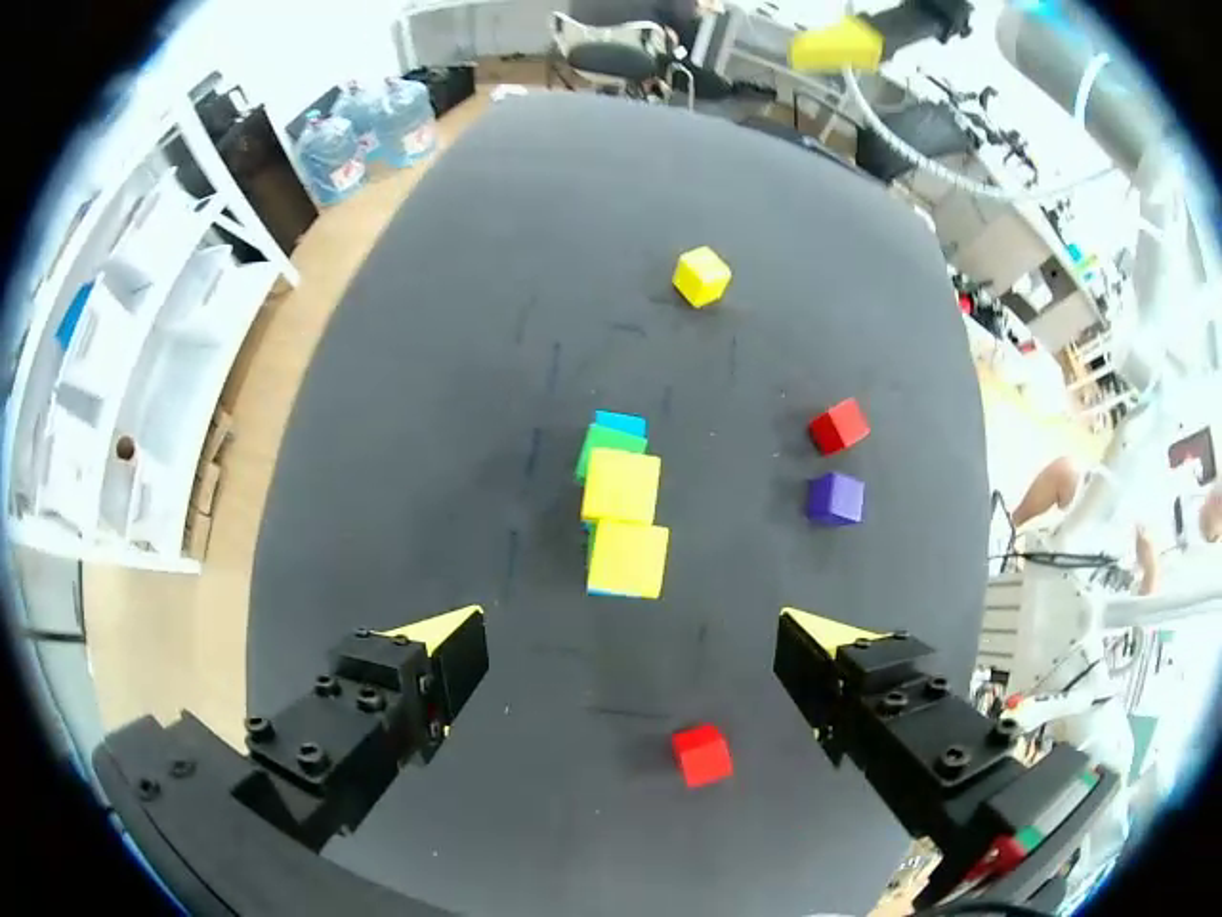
[INFO] nearer of the red cube at (701, 749) and the purple cube at (837, 495): the red cube
[INFO] distance from camera to the small yellow cube at (631, 553): 0.170 meters
[INFO] point-to-point distance the purple cube at (837, 495)–the small yellow cube at (631, 553): 0.165 meters
[INFO] width across the small yellow cube at (631, 553): 0.033 meters
